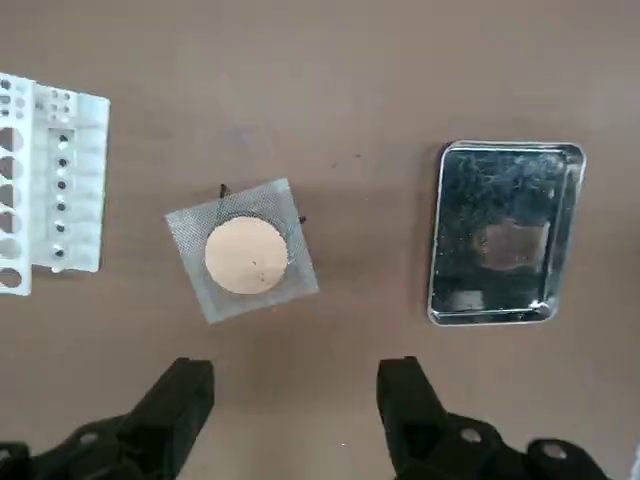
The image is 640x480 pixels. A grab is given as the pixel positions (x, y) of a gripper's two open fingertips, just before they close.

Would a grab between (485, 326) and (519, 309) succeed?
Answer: No

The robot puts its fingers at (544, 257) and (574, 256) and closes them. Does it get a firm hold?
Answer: Yes

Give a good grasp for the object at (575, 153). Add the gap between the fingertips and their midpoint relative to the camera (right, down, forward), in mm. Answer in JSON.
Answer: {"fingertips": [[547, 259], [569, 261]], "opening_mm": 37, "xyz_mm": [350, 25, 571]}

